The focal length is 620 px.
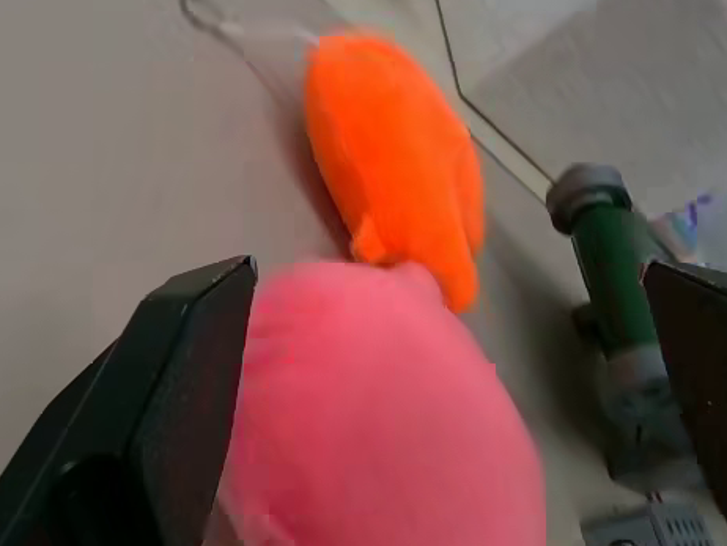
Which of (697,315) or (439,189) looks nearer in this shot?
(697,315)

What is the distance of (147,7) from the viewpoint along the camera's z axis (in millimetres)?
196

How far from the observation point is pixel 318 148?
0.21 metres

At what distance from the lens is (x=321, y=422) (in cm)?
12.0

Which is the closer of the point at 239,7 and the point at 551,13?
the point at 239,7

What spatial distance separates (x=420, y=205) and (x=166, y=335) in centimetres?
14.2

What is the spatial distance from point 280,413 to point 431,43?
0.34 metres

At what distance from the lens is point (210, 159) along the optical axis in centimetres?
18.7

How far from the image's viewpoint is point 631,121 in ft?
1.44

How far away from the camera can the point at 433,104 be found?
227 millimetres

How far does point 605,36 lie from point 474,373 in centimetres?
31.2

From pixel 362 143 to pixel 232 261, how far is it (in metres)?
0.11

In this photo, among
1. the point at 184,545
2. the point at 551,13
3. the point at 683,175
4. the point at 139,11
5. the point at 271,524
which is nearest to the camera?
the point at 184,545

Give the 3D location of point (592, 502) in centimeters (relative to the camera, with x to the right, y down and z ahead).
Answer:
(10.2, 10.2, 27.5)

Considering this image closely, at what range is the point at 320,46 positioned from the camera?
20.5cm

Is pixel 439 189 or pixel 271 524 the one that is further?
pixel 439 189

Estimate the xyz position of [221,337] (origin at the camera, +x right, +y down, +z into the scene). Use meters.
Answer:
(-0.020, 0.009, 0.088)

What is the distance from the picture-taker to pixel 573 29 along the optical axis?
0.37m

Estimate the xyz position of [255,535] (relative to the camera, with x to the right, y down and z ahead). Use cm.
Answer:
(-2.0, 4.8, 11.7)

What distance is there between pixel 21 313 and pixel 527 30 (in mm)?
348

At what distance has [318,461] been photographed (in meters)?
0.12

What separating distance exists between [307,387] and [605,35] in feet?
1.14

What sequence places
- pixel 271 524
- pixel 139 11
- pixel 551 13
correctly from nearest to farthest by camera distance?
pixel 271 524, pixel 139 11, pixel 551 13
